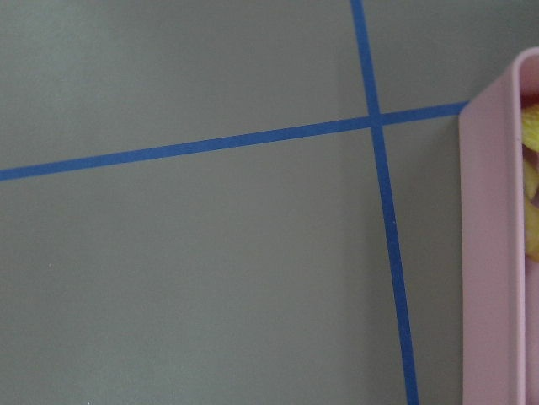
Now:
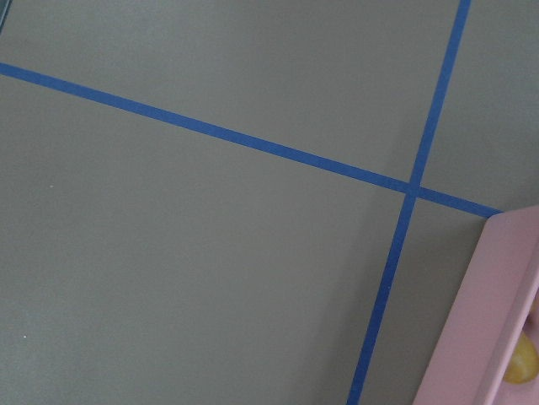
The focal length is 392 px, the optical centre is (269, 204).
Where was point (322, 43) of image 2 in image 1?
[229, 22]
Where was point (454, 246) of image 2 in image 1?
[438, 155]
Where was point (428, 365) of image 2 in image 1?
[461, 276]
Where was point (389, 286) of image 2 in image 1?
[393, 220]
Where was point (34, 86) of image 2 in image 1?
out of view
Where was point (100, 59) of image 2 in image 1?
[37, 134]
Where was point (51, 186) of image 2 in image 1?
[49, 267]
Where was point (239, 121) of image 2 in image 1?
[186, 131]
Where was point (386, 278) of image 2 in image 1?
[386, 213]
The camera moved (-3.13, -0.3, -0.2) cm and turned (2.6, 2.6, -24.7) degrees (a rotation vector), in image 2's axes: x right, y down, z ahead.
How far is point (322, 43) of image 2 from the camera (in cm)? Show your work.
In image 1: (229, 22)
Lens distortion: small
Without the rotation = (229, 22) rotated by (-2.6, -2.6, 24.7) degrees = (287, 39)
Parallax in x = 287 − 322 = -35 px
Pixels from centre = 287 − 269 = 18 px
Depth = (focal length × move right − pixels from centre × move ahead) / parallax = (392 × (-3.13) − 18 × (-0.2)) / (-35) = (-1226.96 − (-3.6)) / (-35) = -1223.36 / (-35) = 35.0 cm
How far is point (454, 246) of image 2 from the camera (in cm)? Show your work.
In image 1: (438, 155)
Lens distortion: small
Without the rotation = (438, 155) rotated by (-2.6, -2.6, 24.7) degrees = (419, 243)
Parallax in x = 419 − 454 = -35 px
Pixels from centre = 419 − 269 = 150 px
Depth = (focal length × move right − pixels from centre × move ahead) / parallax = (392 × (-3.13) − 150 × (-0.2)) / (-35) = (-1226.96 − (-30)) / (-35) = -1196.96 / (-35) = 34.2 cm
